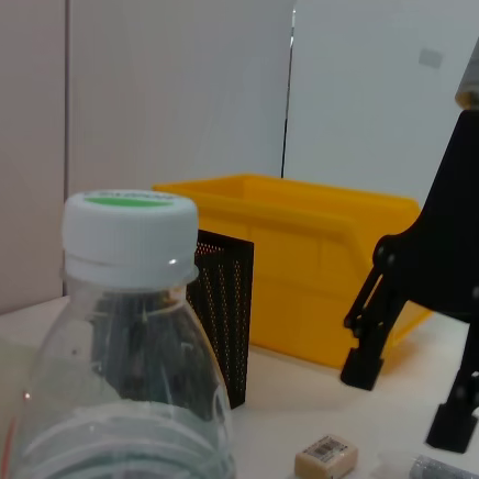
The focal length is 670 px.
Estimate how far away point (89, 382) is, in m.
0.156
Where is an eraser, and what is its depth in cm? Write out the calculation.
Location: (325, 457)
Edges: (296, 457), (357, 457)
Size in the image = 357 - 296 = 61 px
True size ≈ 3.6 cm
Distance from the camera = focal length * true size / size in the image = 670 * 3.6 / 61 = 39.5 cm
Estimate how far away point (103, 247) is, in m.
0.151
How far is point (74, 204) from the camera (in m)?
0.155
